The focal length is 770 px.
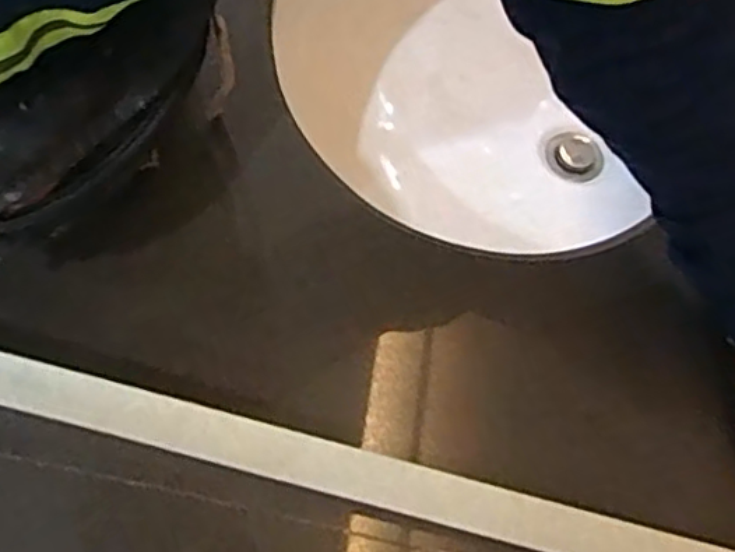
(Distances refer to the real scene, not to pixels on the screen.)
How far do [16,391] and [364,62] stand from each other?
1.518 feet

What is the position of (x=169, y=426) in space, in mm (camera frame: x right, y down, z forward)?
(-98, 72, 379)

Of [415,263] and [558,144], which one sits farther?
[558,144]

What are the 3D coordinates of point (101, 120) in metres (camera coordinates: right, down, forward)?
(-0.134, -0.078, 0.369)

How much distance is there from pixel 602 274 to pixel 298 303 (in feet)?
0.693

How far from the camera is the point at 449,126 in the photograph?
2.414ft

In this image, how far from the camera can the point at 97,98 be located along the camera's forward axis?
1.207ft

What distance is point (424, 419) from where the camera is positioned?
544 millimetres

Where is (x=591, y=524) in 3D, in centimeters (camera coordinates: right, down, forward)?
(10.8, 12.0, 41.0)

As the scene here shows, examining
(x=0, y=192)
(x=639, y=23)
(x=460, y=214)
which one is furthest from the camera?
(x=460, y=214)

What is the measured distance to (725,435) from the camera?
1.544 ft

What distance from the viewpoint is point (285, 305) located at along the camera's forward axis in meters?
0.463

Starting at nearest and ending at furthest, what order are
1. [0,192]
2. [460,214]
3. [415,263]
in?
[0,192]
[415,263]
[460,214]

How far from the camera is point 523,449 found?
528 mm

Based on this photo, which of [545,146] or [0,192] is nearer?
[0,192]

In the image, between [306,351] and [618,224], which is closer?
[306,351]

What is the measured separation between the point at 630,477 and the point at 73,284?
0.349 m

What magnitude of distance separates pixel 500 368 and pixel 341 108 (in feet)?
0.915

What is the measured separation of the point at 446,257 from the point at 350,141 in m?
0.168

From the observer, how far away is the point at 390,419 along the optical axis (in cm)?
54.2

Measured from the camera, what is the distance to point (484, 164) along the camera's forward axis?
28.84 inches

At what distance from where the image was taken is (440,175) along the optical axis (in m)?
0.711

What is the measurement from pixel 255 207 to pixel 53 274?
128 mm
